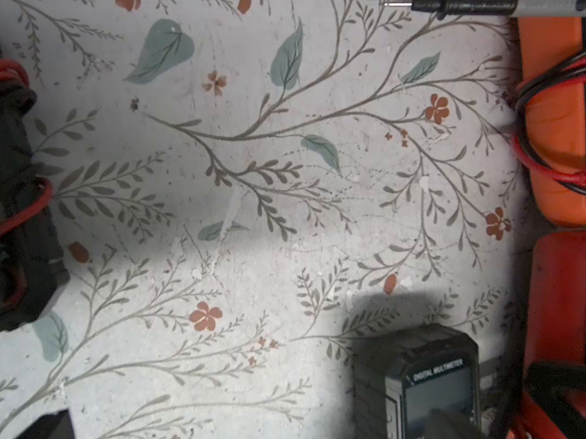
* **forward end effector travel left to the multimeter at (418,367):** 2.5 in
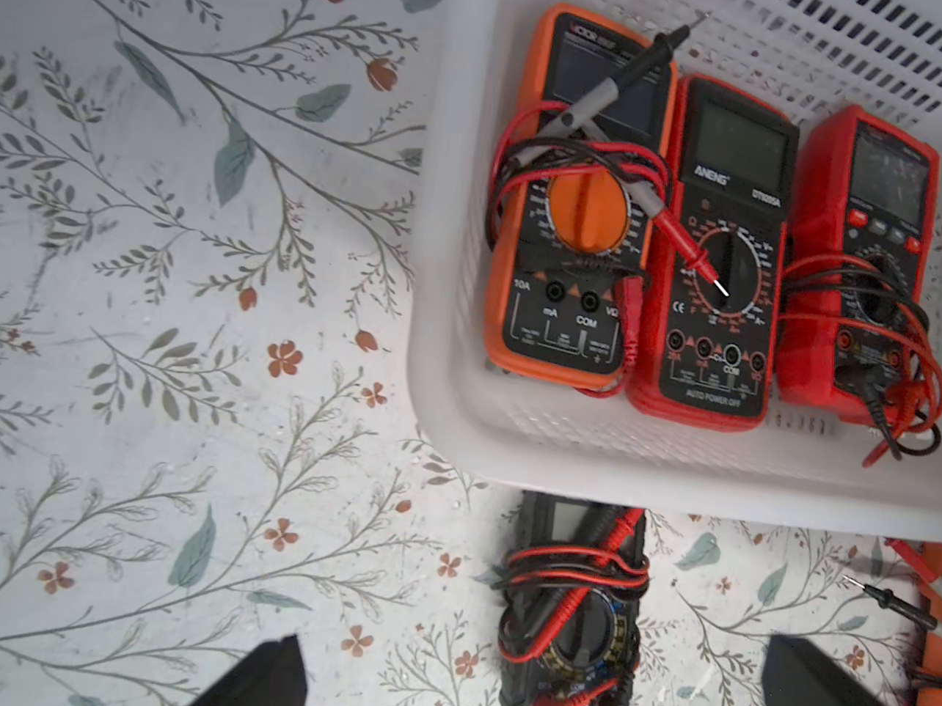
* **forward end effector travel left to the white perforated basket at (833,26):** 10.4 in
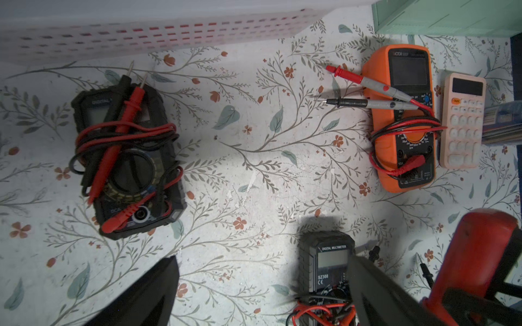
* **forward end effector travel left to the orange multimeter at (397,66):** 7.4 in
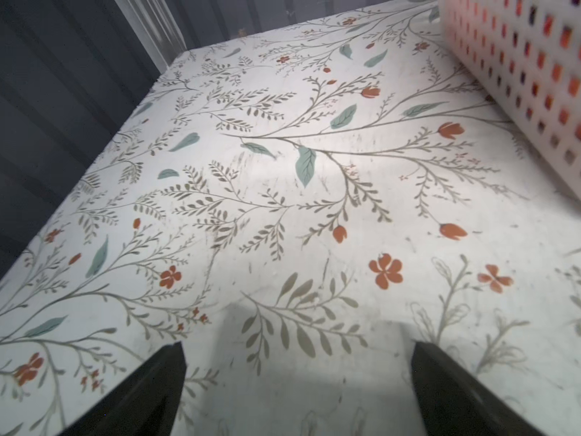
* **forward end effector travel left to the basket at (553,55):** 2.1 in
